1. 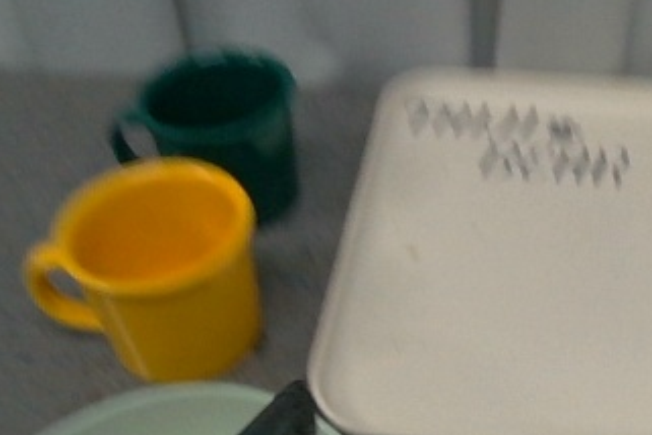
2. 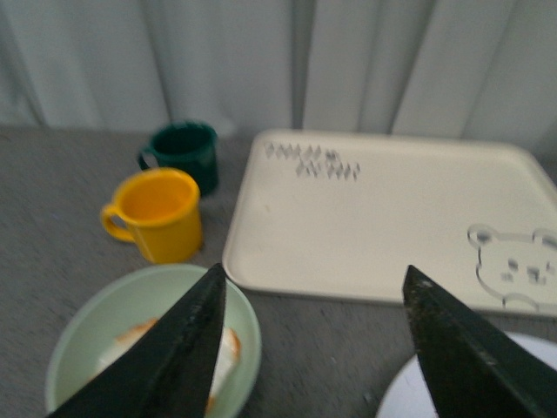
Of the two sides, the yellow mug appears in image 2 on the left.
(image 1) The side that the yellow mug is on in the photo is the left.
